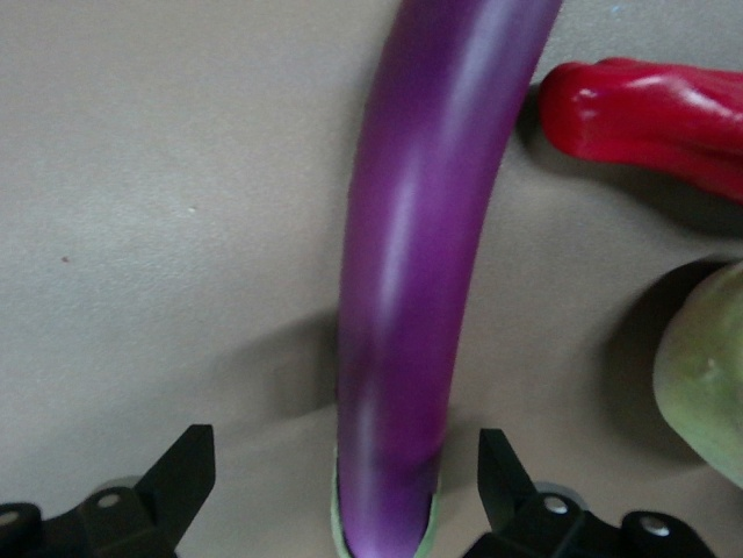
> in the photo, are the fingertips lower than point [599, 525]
no
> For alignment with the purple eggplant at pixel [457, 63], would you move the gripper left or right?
right
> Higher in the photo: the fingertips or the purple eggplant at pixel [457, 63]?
the purple eggplant at pixel [457, 63]
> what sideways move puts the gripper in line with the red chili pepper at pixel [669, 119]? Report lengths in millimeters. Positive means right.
+89
